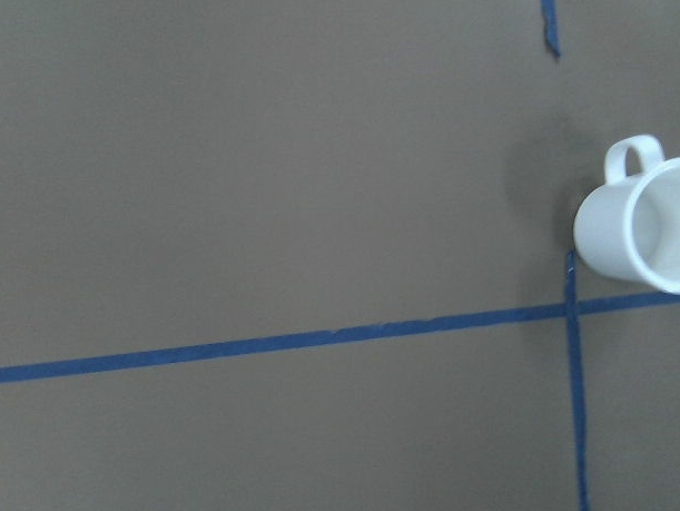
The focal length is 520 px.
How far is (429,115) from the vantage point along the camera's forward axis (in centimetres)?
34.8

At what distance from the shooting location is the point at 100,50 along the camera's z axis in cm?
33.6

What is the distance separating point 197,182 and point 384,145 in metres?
0.126

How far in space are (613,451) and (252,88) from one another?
13.84 inches

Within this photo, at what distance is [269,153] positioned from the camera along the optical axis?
34.2cm

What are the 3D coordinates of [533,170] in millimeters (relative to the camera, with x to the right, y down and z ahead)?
(132, -58, 353)

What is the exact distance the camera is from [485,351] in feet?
1.154

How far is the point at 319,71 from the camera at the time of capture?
0.344 m

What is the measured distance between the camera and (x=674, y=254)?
1.097 feet

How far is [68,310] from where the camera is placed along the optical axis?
13.23 inches

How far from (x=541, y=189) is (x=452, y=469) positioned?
20.1cm

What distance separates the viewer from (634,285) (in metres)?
0.357

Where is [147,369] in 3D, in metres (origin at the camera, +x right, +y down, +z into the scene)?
(-0.126, 0.074, 0.340)

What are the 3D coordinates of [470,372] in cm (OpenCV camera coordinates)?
(8.9, 8.0, 35.1)

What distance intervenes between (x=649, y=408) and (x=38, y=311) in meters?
0.419

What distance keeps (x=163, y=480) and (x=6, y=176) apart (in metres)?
0.222

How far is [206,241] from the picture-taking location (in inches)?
13.40

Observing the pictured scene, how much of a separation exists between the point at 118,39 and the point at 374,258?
0.219 meters
